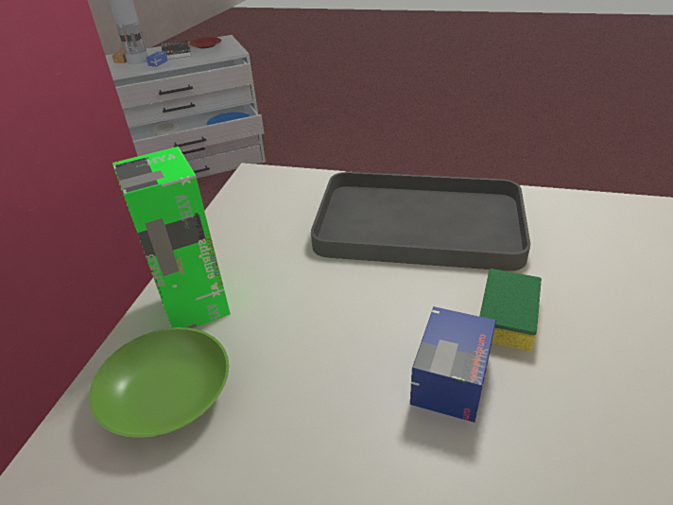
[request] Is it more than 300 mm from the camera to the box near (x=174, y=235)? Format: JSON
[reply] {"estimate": true}
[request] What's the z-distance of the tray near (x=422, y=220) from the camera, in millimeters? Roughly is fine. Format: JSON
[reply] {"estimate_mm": 793}
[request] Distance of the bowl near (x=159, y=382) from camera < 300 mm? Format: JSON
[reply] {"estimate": false}
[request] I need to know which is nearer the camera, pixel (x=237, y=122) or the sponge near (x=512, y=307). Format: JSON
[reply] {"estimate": "sponge near (x=512, y=307)"}
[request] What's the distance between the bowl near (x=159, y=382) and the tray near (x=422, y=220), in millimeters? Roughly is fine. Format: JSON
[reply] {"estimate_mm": 433}
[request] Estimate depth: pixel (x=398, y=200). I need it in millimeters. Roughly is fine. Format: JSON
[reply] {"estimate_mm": 839}
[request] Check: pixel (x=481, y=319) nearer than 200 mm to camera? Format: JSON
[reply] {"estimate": false}
